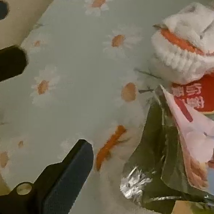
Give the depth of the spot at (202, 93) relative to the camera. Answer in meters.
0.188 m
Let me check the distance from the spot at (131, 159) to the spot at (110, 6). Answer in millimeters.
242 mm
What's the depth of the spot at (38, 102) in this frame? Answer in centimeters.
32.6 cm
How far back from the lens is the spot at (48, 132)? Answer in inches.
11.5 in
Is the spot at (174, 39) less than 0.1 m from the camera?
Nope
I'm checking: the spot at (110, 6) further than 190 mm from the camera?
Yep
